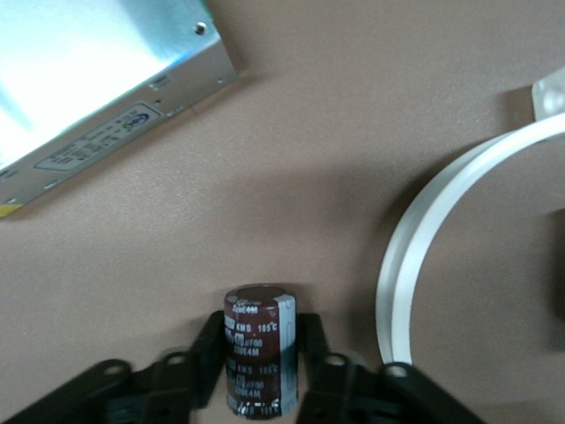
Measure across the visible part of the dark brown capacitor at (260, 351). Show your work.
Real size ~ 2.8 cm
Edge pixels: (226, 352), (296, 351)
Size in the image = sqrt((296 - 226)**2 + (352 - 351)**2) = 70 px
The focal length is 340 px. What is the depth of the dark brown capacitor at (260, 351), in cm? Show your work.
Distance from the camera = focal length * real size / size in the image = 340 * 2.8 / 70 = 13.6 cm
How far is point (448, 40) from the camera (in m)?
0.149
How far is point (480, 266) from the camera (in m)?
0.155
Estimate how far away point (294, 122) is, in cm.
15.2
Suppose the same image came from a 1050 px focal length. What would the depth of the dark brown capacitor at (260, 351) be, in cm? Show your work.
Distance from the camera = focal length * real size / size in the image = 1050 * 2.8 / 70 = 42.0 cm
